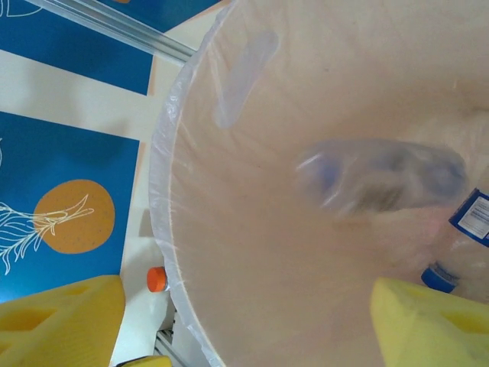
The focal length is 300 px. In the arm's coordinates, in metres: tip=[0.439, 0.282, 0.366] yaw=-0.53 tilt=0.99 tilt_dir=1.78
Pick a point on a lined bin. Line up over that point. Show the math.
Lined bin: at (164, 230)
Where the gripper would land: (468, 258)
Error right in the image ≈ -0.141 m
Error up in the image ≈ 0.025 m
Image right, in the arm's axes = (cos(yaw), sin(yaw)) = (cos(-0.53), sin(-0.53)) = (0.863, -0.506)
Image up, in the arm's axes = (-sin(yaw), cos(yaw)) = (0.506, 0.863)
Move = error right · image right + error up · image up = -0.141 · (0.863, -0.506) + 0.025 · (0.506, 0.863) = (-0.109, 0.093) m
Goal = tip + move = (0.439, 0.282) + (-0.109, 0.093) = (0.330, 0.375) m
Distance to move = √((-0.109)² + 0.093²) = 0.143 m
Lined up before moving (within 0.02 m)? 0.143 ≥ 0.02, so no
